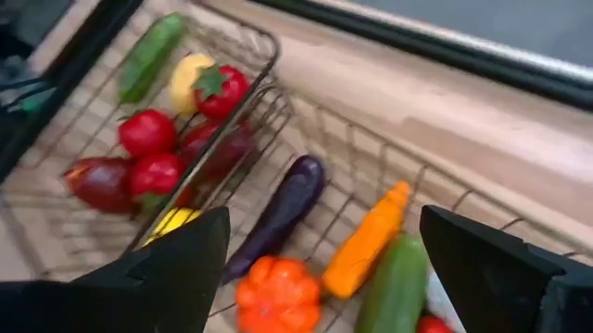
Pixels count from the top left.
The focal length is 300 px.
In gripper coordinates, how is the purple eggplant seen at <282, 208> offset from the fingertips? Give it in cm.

left 3.0, then down 9.0, then forward 17.6

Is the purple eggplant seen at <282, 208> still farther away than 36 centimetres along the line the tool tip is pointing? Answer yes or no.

no

